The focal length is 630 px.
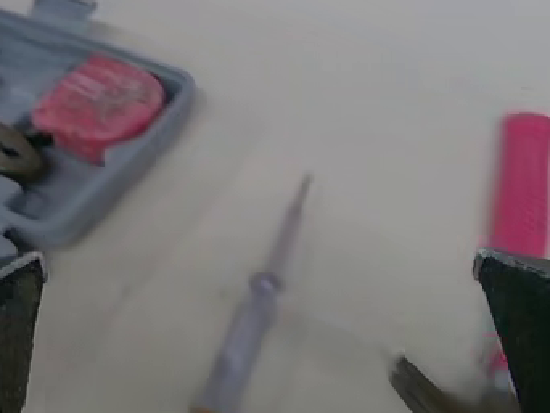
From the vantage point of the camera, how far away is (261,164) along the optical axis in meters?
0.309

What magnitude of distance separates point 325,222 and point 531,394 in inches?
7.78

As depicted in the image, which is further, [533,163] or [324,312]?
[533,163]

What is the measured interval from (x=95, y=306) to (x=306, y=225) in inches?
3.87

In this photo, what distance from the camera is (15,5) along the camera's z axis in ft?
1.352

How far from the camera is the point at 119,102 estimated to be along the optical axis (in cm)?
29.9

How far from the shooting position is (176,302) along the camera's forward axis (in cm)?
24.8

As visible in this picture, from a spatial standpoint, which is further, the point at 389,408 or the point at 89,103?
the point at 89,103

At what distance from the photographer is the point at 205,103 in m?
0.342

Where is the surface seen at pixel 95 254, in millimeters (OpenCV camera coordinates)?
(-77, 20, 261)

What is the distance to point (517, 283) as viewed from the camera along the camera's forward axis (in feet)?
0.305

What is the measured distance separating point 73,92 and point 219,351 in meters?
0.152

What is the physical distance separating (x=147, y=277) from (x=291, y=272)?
60 mm

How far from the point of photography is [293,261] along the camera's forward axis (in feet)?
0.877

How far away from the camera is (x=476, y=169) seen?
0.319 m

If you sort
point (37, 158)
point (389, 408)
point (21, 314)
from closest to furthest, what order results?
point (21, 314) → point (389, 408) → point (37, 158)

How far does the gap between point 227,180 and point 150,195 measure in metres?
0.037

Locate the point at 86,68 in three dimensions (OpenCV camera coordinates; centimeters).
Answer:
(-9.8, -7.2, 31.9)

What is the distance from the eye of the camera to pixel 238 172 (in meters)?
0.303

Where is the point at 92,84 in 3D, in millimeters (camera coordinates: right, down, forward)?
(-92, -61, 309)

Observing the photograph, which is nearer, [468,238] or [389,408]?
[389,408]

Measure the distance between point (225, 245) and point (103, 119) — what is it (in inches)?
3.31

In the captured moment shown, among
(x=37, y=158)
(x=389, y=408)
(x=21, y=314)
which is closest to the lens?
(x=21, y=314)
